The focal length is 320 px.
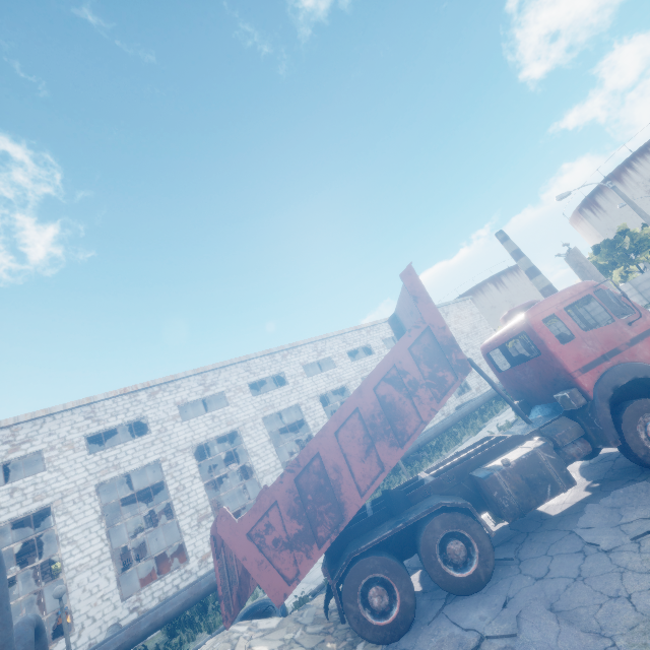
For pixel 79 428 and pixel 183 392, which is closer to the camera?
pixel 79 428

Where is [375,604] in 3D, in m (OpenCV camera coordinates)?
(0.86, 4.79, 5.56)

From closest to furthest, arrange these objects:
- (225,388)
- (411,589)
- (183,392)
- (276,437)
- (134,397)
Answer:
(411,589)
(134,397)
(183,392)
(225,388)
(276,437)

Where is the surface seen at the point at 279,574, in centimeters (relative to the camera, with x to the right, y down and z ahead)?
(-79, 435, 567)

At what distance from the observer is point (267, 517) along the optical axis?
5996 mm

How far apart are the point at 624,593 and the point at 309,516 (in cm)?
445

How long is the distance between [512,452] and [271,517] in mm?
4801

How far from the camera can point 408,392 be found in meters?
6.47

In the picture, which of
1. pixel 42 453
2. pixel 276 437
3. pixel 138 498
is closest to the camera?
pixel 42 453

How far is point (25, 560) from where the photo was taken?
84.0 ft

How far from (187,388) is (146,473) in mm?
18442

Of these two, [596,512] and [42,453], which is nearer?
[596,512]

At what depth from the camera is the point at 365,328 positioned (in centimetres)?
2983

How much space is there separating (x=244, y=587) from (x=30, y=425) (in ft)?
51.8

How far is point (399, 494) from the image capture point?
6.32 metres

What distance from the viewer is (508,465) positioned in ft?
19.2

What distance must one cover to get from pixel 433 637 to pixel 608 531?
331 cm

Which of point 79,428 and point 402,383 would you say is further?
point 79,428

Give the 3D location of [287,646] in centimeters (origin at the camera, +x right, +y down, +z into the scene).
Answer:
(-69, 602, 608)

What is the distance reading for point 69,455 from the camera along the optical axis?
52.1 feet

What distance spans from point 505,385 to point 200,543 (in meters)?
16.3

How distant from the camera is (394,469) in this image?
65.7ft

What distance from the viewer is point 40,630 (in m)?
10.5
